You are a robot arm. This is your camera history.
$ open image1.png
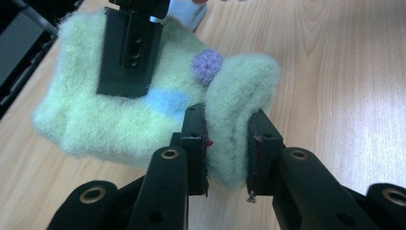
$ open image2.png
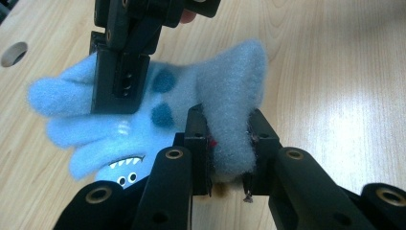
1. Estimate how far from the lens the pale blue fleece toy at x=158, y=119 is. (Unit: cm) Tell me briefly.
Approximately 10.0 cm.
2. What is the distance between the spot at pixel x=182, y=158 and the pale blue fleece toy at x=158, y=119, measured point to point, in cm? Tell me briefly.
Around 3.7 cm, point to point.
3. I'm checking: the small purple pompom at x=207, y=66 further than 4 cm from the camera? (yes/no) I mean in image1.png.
Yes
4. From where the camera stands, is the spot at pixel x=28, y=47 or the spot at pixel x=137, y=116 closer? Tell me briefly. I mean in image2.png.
I'd say the spot at pixel x=137, y=116.
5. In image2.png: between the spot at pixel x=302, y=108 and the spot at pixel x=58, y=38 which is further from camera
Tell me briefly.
It's the spot at pixel x=58, y=38.
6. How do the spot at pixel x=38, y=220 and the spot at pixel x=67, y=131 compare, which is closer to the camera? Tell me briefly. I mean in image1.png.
It's the spot at pixel x=67, y=131.
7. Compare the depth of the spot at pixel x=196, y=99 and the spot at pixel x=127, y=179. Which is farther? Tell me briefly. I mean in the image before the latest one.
The more distant is the spot at pixel x=127, y=179.
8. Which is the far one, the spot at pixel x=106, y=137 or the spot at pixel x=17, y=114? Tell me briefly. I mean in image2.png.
The farther one is the spot at pixel x=17, y=114.
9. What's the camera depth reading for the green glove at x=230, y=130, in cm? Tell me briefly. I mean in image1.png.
Close to 8.5 cm.
